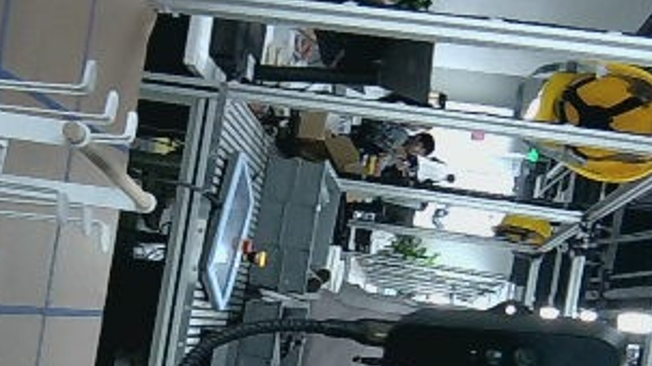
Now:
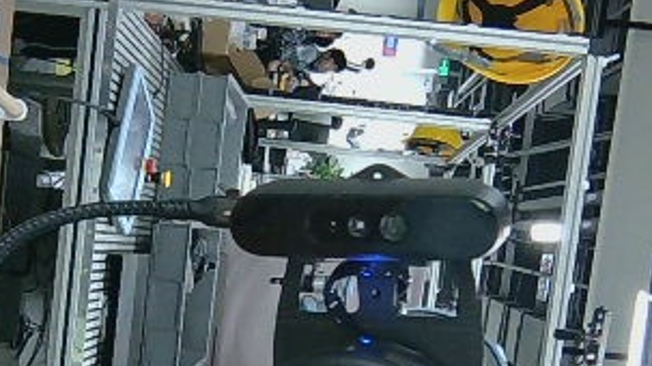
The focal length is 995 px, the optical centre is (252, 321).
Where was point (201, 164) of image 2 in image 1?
[294, 245]
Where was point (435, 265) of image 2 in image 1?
out of view
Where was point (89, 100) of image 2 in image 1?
[194, 182]
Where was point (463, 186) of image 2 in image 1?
[581, 329]
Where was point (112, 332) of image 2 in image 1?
out of view
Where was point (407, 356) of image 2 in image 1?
out of view
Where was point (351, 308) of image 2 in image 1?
out of view
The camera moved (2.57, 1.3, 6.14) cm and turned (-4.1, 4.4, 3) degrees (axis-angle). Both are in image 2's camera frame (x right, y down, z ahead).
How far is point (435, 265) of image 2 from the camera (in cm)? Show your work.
In image 1: out of view, so can't triangulate
Estimated depth ~ 31.4 cm
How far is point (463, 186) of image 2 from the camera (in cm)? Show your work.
In image 1: (581, 329)
Lens distortion: small
Without the rotation = (581, 329) rotated by (4.1, -4.4, -3) degrees = (497, 243)
Disparity in y = 243 - 186 = 57 px
Pixels from centre = 243 - 321 = -78 px
Depth = (focal length * move down - pixels from centre * move ahead) / disparity = (995 * 1.3 - (-78) * 6.14) / 57 = (1293.5 - (-478.92)) / 57 = 1772.42 / 57 = 31.1 cm
